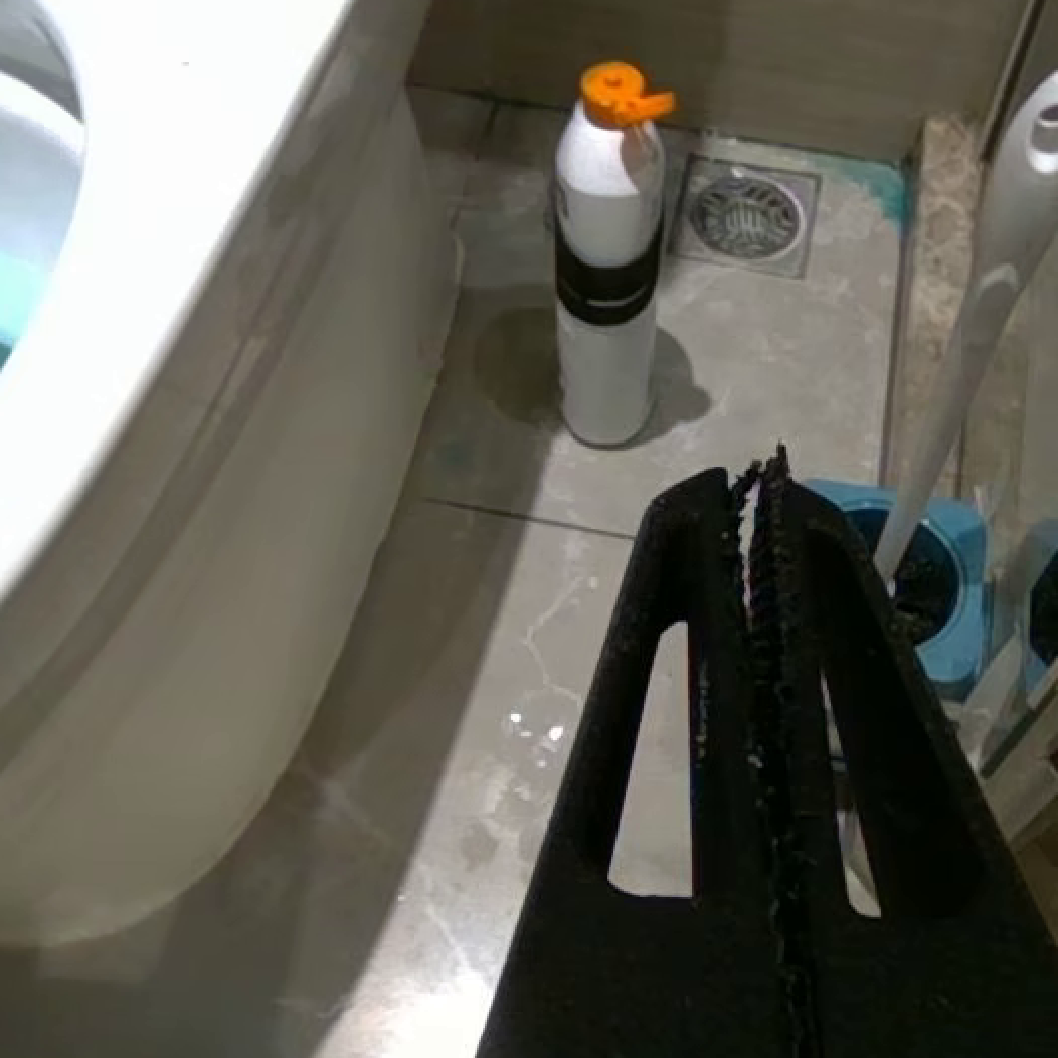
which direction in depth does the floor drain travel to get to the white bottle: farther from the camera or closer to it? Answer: Closer
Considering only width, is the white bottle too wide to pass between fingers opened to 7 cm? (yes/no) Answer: No
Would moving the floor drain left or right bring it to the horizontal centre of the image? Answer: Left
